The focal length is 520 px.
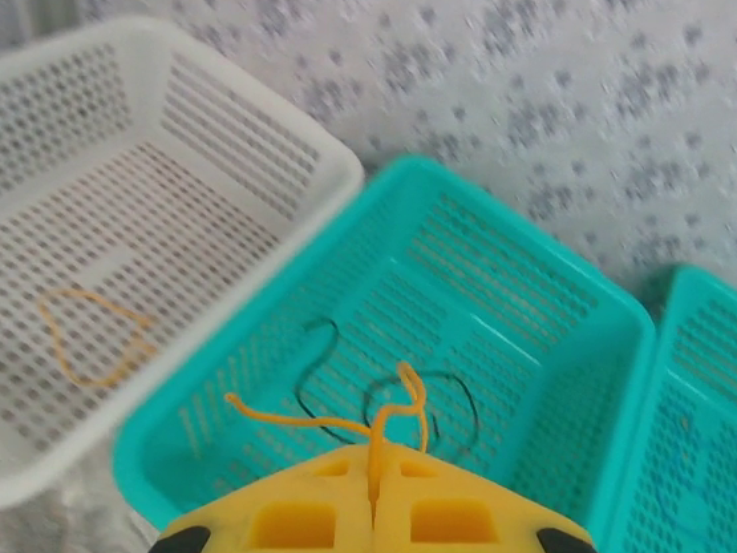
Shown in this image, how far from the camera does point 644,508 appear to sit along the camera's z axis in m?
0.449

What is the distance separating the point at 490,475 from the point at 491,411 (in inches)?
2.22

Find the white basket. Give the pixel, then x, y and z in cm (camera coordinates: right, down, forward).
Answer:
[199,132], at (-16.0, -13.7, 49.3)

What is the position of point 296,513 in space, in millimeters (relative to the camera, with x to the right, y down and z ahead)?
(-10, 33, 72)

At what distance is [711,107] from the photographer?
39.0 centimetres

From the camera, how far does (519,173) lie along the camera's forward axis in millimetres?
479

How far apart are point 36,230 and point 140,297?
0.105m

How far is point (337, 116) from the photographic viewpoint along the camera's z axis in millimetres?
486

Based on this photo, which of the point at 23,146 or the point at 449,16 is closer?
the point at 449,16

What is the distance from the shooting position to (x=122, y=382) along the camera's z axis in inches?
14.90

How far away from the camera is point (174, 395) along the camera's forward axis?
11.30 inches

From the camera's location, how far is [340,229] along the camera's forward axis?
0.390 metres

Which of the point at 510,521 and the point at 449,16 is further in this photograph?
the point at 449,16

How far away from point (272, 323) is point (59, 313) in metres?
0.175

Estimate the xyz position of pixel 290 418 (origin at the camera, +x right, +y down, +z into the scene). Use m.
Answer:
(-0.059, 0.106, 0.390)

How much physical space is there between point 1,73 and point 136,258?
16.4 centimetres

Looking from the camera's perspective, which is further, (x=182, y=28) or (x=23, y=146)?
(x=182, y=28)

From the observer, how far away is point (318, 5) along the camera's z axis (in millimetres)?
414
